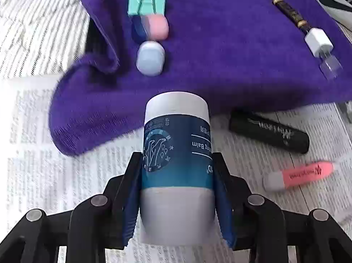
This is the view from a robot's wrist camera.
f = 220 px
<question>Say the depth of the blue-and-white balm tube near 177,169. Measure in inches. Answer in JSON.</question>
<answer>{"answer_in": 3.6}</answer>
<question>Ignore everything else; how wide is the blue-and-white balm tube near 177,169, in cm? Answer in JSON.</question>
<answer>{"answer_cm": 3.4}</answer>
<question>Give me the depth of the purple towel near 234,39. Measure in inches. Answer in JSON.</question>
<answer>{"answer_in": 9.4}</answer>
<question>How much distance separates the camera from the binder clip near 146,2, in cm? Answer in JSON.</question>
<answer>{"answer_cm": 23.2}</answer>
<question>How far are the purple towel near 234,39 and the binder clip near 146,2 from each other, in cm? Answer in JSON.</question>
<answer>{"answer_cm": 10.9}</answer>
